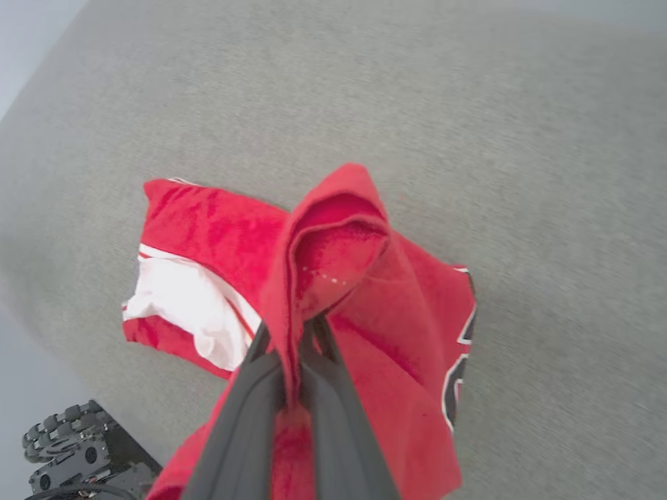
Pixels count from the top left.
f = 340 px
Q: Find the depth of the spot at pixel (553, 312). Reply in plain English.
A: The photo places the spot at pixel (553, 312) at a depth of 0.224 m.
Q: Camera-wise, the spot at pixel (482, 317) or the spot at pixel (344, 39), which is closer? Reply in plain English.
A: The spot at pixel (482, 317) and the spot at pixel (344, 39) differ in depth, and the closer of them is the spot at pixel (482, 317).
Q: How far does the camera sit from the spot at pixel (662, 297)? Reply in plain English.
A: The camera's distance to the spot at pixel (662, 297) comes out to 0.220 m.
Q: Depth to the spot at pixel (272, 49), please. Reply in plain English.
A: The spot at pixel (272, 49) has a depth from the camera of 0.330 m.
Q: Where along the depth axis is the spot at pixel (481, 355), counting from the camera? Reply in plain English.
A: The estimated depth of the spot at pixel (481, 355) from the camera is 0.223 m.
Q: Tell me how far into the scene the spot at pixel (174, 43) sits, measured from the camera. Reply in plain English.
A: From where the picture was taken, the spot at pixel (174, 43) is about 0.362 m away.
